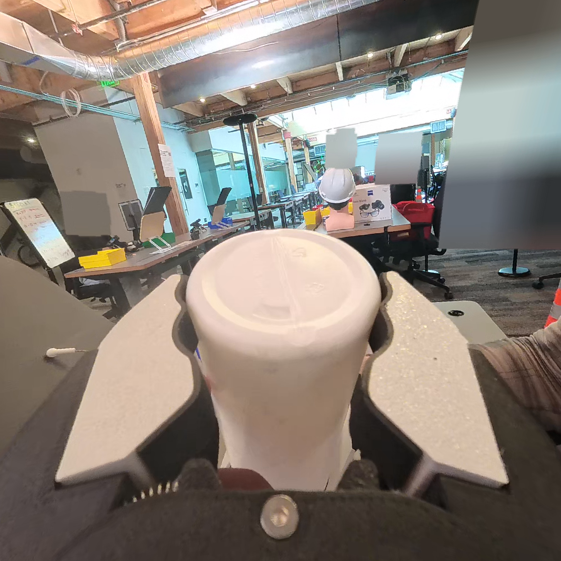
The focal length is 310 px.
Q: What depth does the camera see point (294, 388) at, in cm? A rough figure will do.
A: approximately 10 cm
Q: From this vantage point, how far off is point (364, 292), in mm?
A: approximately 106 mm
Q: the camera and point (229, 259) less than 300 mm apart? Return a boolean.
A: true
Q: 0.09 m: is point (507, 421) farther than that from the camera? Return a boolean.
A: false
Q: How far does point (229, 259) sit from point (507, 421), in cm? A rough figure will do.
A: approximately 10 cm
